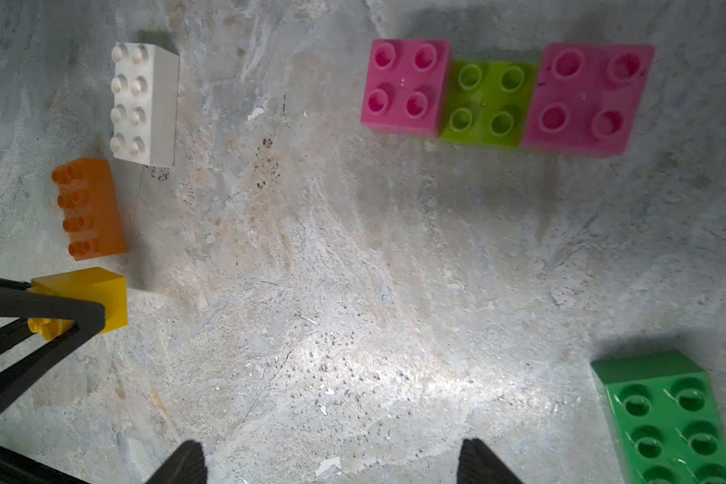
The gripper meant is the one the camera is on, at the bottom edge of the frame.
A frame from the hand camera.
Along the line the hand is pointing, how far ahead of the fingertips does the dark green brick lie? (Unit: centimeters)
2.9 centimeters
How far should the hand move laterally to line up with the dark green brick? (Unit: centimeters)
13.5 centimeters right
